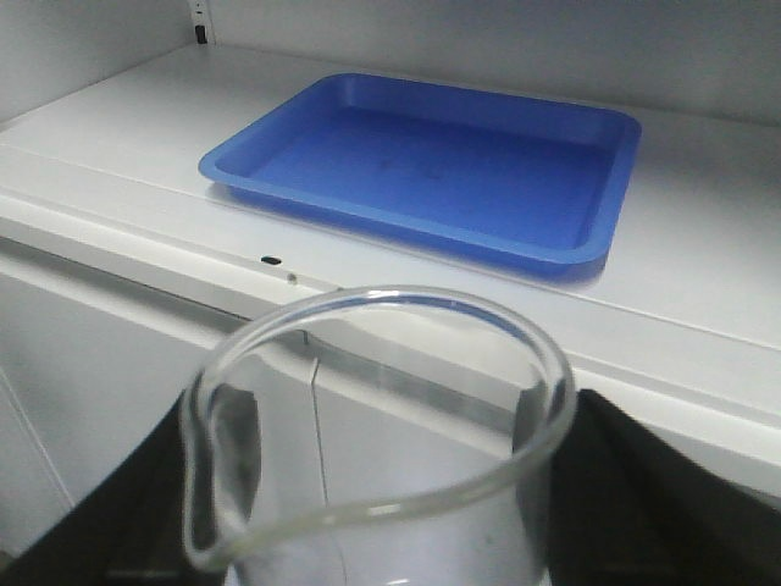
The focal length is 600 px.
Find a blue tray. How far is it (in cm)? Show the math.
Pixel: (415, 165)
Edges: (255, 121), (621, 204)
Span in the image = √((621 - 255)² + (204 - 121)²) = 375 px
Real span ≈ 32.6 cm
Depth = focal length × real span / span in the image = 600 × 32.6 / 375 = 52.2 cm
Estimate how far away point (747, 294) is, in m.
0.41
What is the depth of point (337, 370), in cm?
37.1
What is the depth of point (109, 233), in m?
0.48
